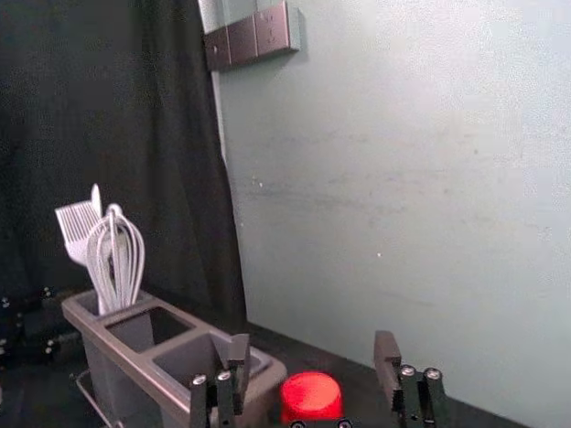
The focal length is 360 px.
- Estimate, in the real 3D scene, the distance from point (359, 137) to point (282, 360). A rough figure will do. Spell it out.
- four hundred forty-four millimetres
- Assess if point (508, 298) is at a larger distance from the camera than point (105, 58). (Y/N)
- N
- What distance is there between point (105, 58) and point (508, 298)? A rough figure will do. Spell it out.
- nine hundred forty-one millimetres
- What is the distance between point (429, 26) and point (347, 294), measured point to point? A rough figure will do. Spell it out.
- five hundred fifty-two millimetres
- How much distance separates the camera from point (282, 360)? A rough figure will do. Spell it out.
- four hundred eighty-nine millimetres
- Relative to the camera, is point (347, 294) farther off than point (429, 26)? (Y/N)
- Y
- Is the distance from the camera to point (359, 137) smaller than the distance from the camera to point (274, 234)? (Y/N)
- Y
